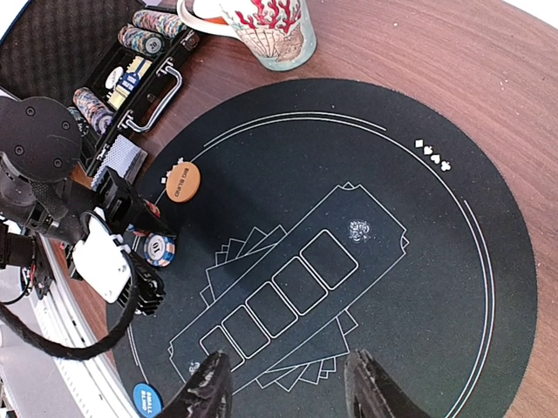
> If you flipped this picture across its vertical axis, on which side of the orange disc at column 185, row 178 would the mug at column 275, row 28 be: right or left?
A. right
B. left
B
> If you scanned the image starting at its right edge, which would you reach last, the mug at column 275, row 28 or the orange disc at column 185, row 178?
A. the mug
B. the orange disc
B
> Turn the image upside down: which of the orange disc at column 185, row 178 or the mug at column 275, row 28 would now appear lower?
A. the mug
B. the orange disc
A
